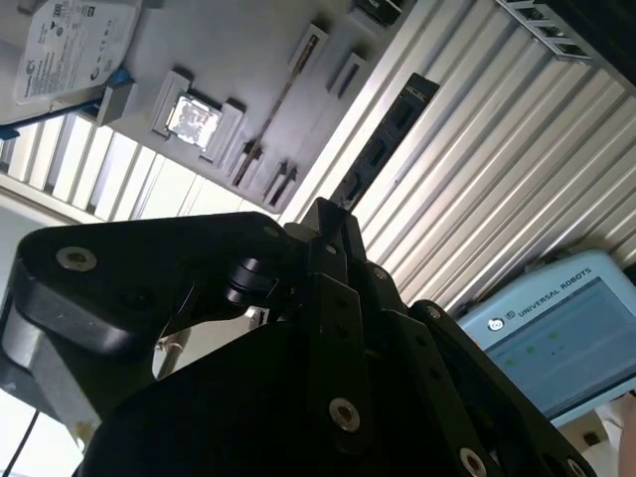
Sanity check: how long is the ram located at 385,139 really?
around 2.1 in
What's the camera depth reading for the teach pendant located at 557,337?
around 16.5 in
